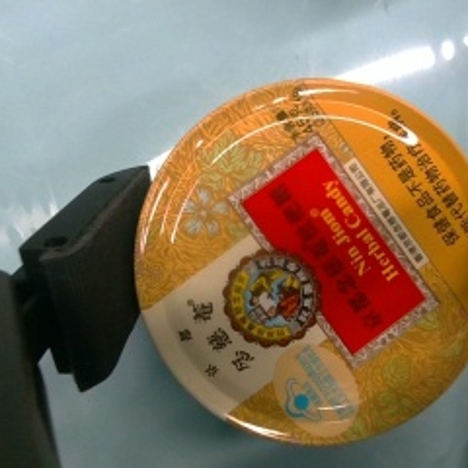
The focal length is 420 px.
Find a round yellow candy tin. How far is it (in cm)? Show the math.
Position in the image: (316, 252)
Endpoints: (315, 80), (315, 443)
Size in pixels = 443 - 80 = 363 px
Actual size ~ 6.2 cm
Depth = focal length * actual size / size in pixels = 420 * 6.2 / 363 = 7.2 cm
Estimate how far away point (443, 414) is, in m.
0.111
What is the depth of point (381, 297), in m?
0.073
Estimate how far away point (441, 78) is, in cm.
11.4
